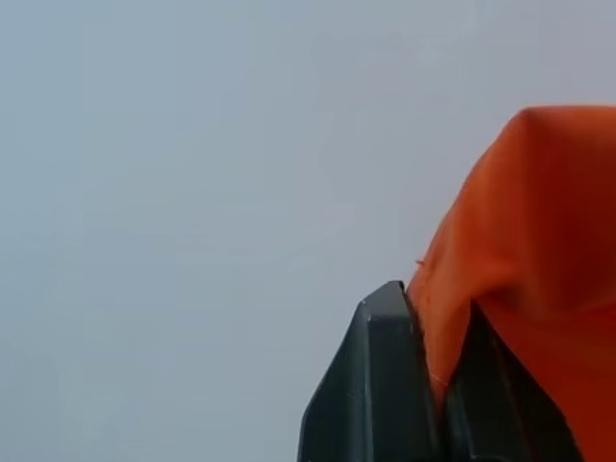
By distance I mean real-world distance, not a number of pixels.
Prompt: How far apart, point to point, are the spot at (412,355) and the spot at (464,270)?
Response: 1.5 cm

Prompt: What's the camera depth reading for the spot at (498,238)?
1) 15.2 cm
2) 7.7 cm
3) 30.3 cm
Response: 2)

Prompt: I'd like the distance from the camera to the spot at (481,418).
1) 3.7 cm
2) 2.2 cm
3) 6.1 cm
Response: 3)

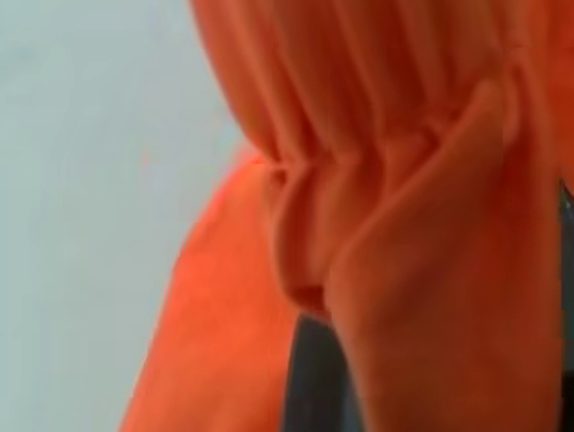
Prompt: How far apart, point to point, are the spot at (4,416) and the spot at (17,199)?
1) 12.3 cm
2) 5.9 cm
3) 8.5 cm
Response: 3)

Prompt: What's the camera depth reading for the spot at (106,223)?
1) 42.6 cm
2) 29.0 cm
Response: 2)

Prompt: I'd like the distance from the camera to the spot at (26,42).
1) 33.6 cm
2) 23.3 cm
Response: 1)

